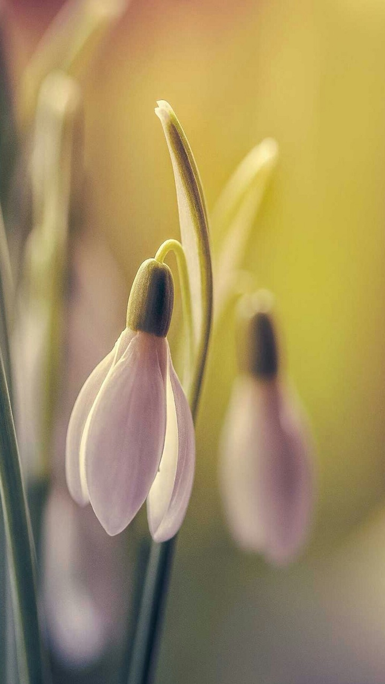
1. What is the direct line distance between the white petal at (127,432) and the flower bud casing at (151,299)? Tell me briefly.
Close to 1.3 centimetres.
2. Does the white petal at (127,432) fall at a range of less than 8 centimetres from the camera?
no
3. Along the optical axis, what's the offset from the flower bud casing at (151,299) to the spot at pixel (82,280)? Tell me briefly.
3.6 centimetres.
4. What's the depth to the green plant blade at (191,240)? Tell me briefly.
Roughly 10.0 centimetres.
5. Report the depth difference of the spot at pixel (40,316) with respect to the spot at pixel (151,433). Answer in a sentence.
I'd say 2.8 centimetres.
